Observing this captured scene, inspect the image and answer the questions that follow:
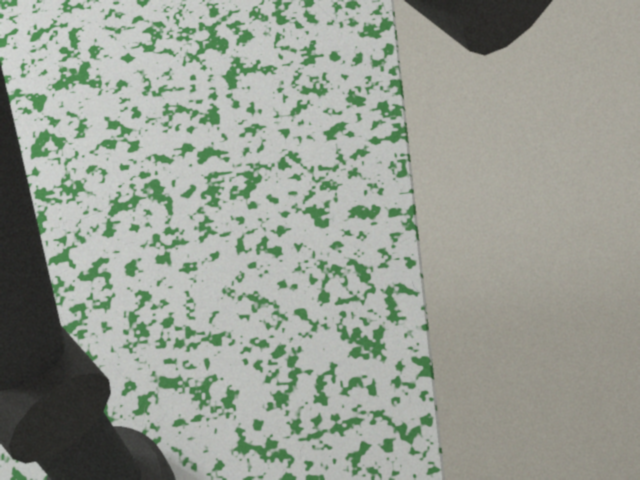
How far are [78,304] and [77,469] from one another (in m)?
0.21

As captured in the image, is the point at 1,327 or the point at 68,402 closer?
the point at 1,327

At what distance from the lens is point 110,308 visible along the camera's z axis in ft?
2.88

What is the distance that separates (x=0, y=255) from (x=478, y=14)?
0.22 m

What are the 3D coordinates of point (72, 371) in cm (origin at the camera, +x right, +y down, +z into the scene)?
(-11.9, 6.3, 60.9)

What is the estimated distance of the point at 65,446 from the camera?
64.4 cm

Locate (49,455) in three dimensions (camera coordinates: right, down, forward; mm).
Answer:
(-137, 109, 639)

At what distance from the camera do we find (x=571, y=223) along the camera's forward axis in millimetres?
1878

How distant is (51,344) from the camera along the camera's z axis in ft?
1.95

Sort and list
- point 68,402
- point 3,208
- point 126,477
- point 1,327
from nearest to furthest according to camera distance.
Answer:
point 3,208 < point 1,327 < point 68,402 < point 126,477

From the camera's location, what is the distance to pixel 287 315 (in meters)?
0.86

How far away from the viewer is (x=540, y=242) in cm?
186.7

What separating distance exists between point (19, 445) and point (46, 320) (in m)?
0.07

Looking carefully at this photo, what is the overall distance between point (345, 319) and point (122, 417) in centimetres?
16.2

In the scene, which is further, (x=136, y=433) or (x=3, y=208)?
(x=136, y=433)

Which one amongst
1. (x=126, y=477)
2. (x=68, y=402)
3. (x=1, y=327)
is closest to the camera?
(x=1, y=327)

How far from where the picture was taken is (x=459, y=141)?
197.0cm

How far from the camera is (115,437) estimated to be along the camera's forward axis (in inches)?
28.41

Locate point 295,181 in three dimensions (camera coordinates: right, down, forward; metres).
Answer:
(-0.018, -0.042, 0.916)

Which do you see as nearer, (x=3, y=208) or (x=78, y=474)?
(x=3, y=208)

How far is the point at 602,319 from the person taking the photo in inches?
70.68
